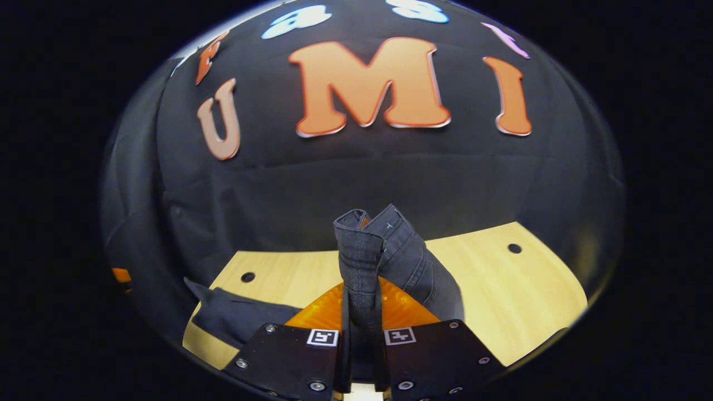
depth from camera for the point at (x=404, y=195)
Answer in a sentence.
The depth of the point at (x=404, y=195) is 50.2 cm.
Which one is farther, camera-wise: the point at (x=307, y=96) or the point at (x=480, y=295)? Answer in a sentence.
Between the point at (x=480, y=295) and the point at (x=307, y=96), the one that lies farther from the camera is the point at (x=307, y=96).
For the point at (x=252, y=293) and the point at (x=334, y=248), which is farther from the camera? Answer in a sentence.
Of the point at (x=252, y=293) and the point at (x=334, y=248), the more distant from the viewpoint is the point at (x=334, y=248).
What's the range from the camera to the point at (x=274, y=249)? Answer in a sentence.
Along the camera's viewing axis, the point at (x=274, y=249) is 57.8 cm out.
